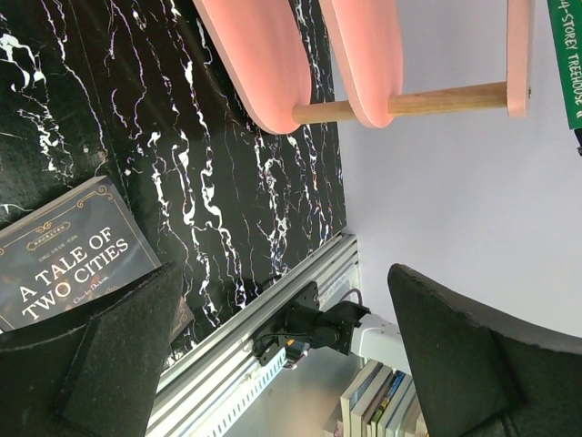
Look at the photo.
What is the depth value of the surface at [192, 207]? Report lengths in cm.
Estimated at 47.4 cm.

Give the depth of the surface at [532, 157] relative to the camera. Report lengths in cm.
I'd estimate 62.1 cm.

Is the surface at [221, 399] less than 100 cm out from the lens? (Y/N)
Y

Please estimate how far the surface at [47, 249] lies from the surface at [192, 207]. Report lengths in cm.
Estimated: 18.6 cm.

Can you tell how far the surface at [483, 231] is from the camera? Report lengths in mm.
About 715 mm from the camera.

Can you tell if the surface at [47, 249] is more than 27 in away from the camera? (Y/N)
N

